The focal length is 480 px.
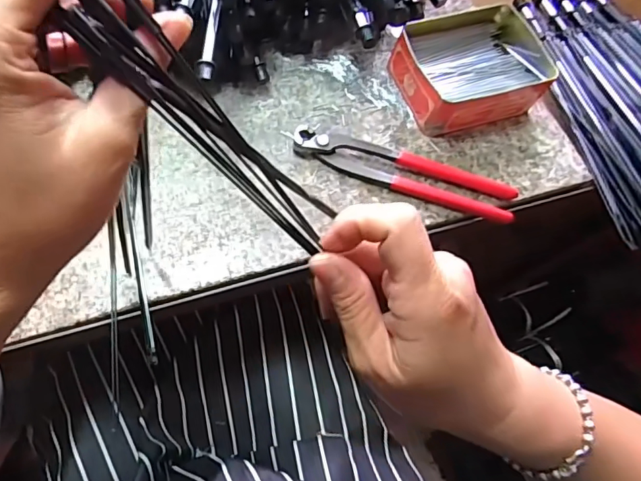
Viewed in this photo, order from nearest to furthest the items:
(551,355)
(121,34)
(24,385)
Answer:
1. (121,34)
2. (24,385)
3. (551,355)

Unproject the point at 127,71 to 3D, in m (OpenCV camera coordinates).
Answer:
(-0.066, -0.058, 0.155)

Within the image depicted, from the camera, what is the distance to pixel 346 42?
50.4cm

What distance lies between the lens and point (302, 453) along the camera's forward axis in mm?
464

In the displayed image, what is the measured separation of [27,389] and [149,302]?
0.584 m

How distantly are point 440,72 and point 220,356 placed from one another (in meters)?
0.363

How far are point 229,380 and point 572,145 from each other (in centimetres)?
40.8

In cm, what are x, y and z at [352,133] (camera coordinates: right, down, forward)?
(2.7, -10.2, 45.9)

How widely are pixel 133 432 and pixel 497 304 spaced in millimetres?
828

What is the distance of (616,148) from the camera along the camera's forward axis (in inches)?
18.95

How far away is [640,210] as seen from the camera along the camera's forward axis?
45.4cm

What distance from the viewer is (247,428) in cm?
49.1

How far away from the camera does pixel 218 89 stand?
0.457 meters

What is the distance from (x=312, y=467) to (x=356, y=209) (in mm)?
340

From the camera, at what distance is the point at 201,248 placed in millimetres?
389

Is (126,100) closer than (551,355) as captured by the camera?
Yes

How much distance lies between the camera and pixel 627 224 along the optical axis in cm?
45.8

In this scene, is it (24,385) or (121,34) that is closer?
(121,34)

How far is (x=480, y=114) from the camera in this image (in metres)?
0.467

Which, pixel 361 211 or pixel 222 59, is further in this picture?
pixel 222 59

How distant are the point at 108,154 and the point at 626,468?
320 mm

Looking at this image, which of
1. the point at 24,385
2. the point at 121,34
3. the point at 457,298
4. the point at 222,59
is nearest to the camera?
the point at 121,34

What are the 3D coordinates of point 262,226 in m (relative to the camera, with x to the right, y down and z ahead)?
(-0.051, -0.012, 0.406)
